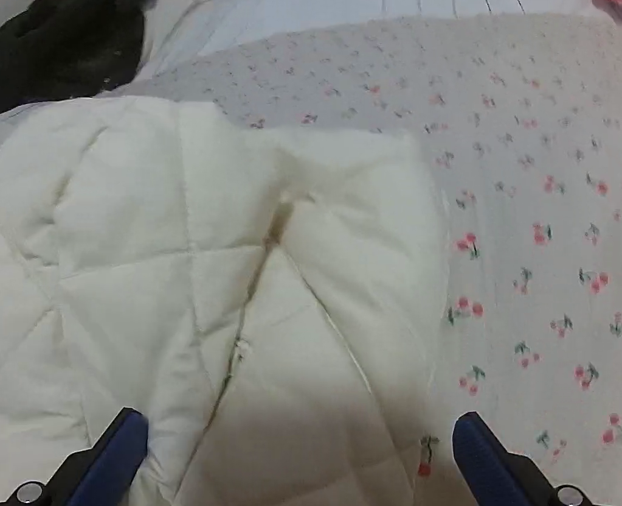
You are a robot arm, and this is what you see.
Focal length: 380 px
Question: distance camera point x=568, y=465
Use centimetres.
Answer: 11.8 cm

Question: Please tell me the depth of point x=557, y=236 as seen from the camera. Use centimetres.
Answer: 19.4 cm

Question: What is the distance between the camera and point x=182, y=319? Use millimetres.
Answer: 105 mm

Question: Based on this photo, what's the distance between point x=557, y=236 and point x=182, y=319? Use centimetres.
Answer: 21.1 cm

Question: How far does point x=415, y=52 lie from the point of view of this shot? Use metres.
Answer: 0.380 m

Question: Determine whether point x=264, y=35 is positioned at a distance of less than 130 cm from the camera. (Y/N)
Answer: Y

